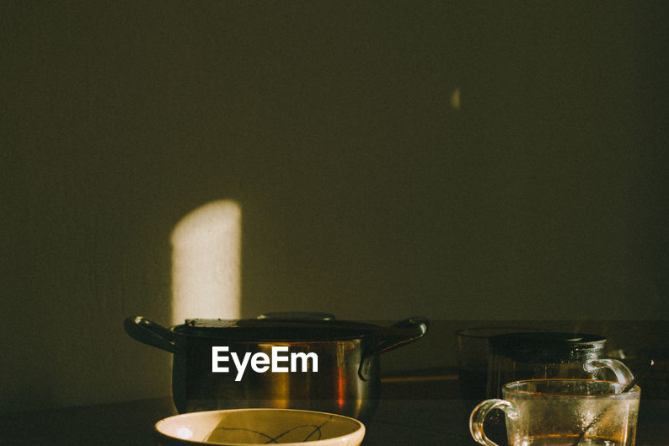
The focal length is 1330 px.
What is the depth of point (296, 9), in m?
1.646
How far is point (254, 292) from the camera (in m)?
1.627
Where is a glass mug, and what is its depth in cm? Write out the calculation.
Location: (568, 435)
Edges: (473, 435), (635, 437)
Size in the image = sqrt((635 - 473)^2 + (437 - 435)^2) = 162 px
Physical size: about 12.6 cm
Distance = focal length * physical size / size in the image = 1330 * 12.6 / 162 = 103.4 cm
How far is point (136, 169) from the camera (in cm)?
150.0
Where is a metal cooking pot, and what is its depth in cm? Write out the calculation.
Location: (286, 365)
Edges: (124, 328), (420, 337)
Size in the image = sqrt((420 - 124)^2 + (337 - 328)^2) = 296 px
Physical size: about 26.3 cm
Distance = focal length * physical size / size in the image = 1330 * 26.3 / 296 = 118.2 cm
